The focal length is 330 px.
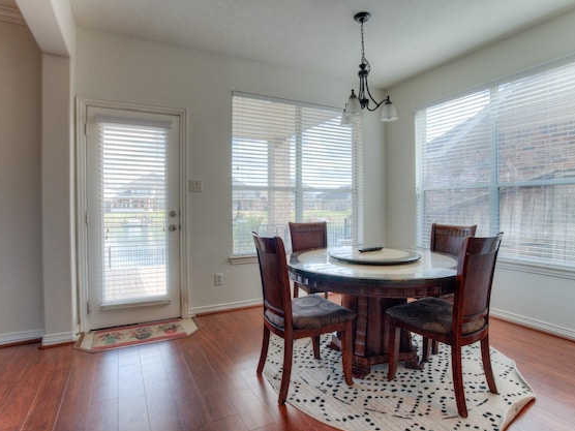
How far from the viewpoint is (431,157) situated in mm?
3739

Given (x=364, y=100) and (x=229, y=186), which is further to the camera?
(x=229, y=186)

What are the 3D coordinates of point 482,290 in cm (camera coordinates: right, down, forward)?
(103, 40, 174)

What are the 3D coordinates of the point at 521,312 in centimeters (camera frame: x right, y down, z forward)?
(207, 86, 291)

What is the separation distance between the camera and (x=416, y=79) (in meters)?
3.86

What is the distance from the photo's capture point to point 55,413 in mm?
1663

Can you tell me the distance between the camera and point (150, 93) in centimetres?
292

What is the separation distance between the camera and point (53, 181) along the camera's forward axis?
8.01ft

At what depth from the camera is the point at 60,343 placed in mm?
2472

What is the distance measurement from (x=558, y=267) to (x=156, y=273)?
3402mm

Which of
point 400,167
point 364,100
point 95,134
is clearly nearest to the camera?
point 364,100

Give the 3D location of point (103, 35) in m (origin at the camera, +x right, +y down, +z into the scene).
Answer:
(-1.57, -1.54, 2.77)

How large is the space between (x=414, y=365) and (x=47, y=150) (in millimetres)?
2999

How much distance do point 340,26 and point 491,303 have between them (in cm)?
287

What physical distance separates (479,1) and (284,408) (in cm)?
304

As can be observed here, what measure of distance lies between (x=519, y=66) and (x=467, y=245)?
7.47 ft

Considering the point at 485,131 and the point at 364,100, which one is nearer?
the point at 364,100

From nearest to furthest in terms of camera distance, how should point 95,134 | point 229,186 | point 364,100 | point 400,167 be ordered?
point 364,100 → point 95,134 → point 229,186 → point 400,167

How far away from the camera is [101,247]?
279 cm

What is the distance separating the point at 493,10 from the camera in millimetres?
2528

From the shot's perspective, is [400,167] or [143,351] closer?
[143,351]

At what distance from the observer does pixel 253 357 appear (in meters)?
2.31

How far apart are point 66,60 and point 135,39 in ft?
2.19
